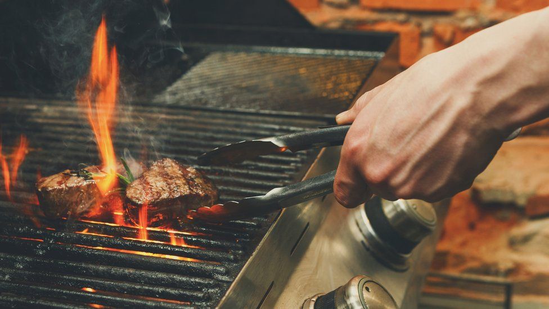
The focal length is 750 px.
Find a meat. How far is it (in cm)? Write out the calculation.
Pixel: (74, 191)
Opposite edges: (40, 202), (143, 169)
Apparent size = √((143 − 40)² + (202 − 169)²) = 108 px
Actual size ≈ 9.0 cm
Distance = focal length × actual size ÷ apparent size = 750 × 9.0 ÷ 108 = 62.5 cm
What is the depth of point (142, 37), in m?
0.935
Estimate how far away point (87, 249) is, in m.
0.593
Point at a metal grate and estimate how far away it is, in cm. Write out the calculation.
Pixel: (271, 81)
Opposite edges: (157, 98), (364, 80)
Apparent size = √((364 − 157)² + (98 − 80)²) = 208 px
Actual size ≈ 24.3 cm
Distance = focal length × actual size ÷ apparent size = 750 × 24.3 ÷ 208 = 87.6 cm
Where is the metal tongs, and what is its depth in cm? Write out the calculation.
Pixel: (279, 192)
Opposite edges: (189, 213), (520, 129)
Apparent size = √((520 − 189)² + (213 − 129)²) = 341 px
Actual size ≈ 27.4 cm
Distance = focal length × actual size ÷ apparent size = 750 × 27.4 ÷ 341 = 60.3 cm
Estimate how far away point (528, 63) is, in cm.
51.0
